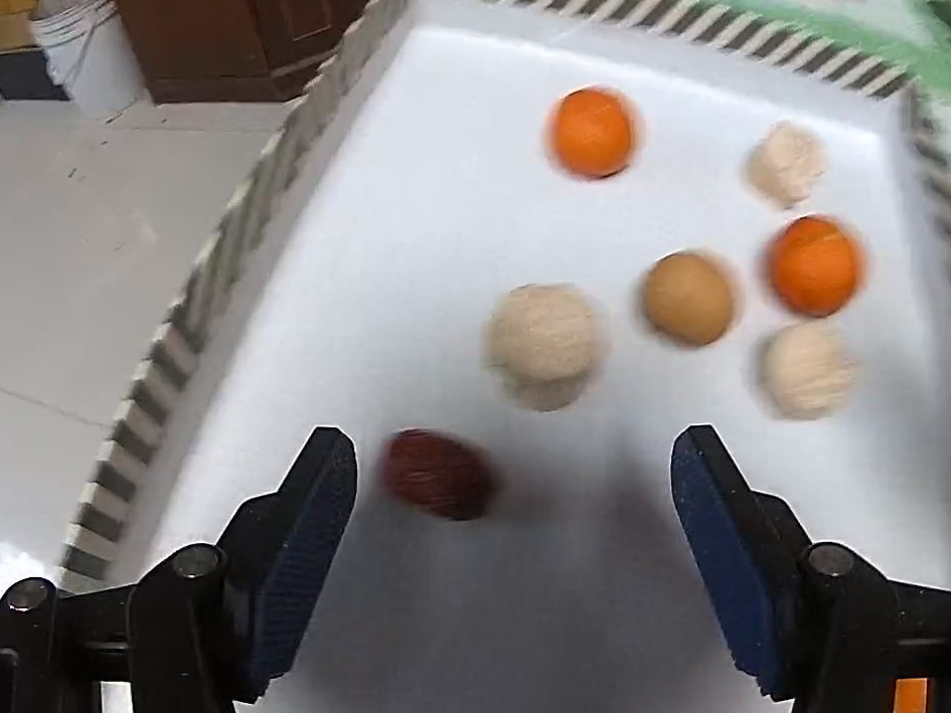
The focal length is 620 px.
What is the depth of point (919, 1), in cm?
34.4
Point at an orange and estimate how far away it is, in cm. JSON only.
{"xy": [813, 263], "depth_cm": 16.8}
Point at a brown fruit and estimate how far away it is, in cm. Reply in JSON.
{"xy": [433, 472], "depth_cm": 13.4}
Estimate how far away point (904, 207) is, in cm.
21.3
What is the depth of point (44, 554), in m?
0.783
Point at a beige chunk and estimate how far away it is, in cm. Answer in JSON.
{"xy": [785, 163], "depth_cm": 19.9}
